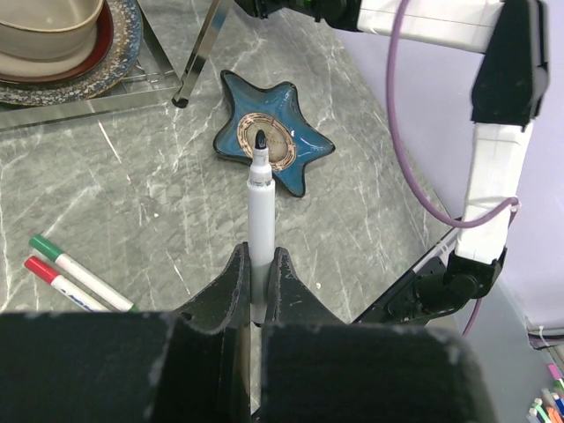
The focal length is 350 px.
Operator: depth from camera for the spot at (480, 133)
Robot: Close to 42.0 cm.
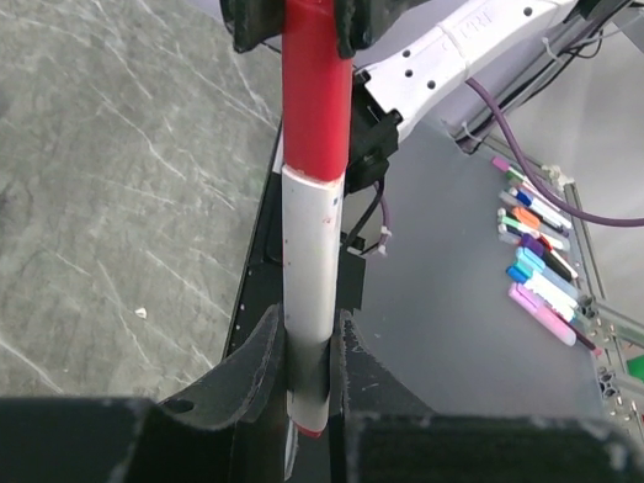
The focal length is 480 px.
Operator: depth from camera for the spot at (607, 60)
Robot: Close to 77.9 cm.
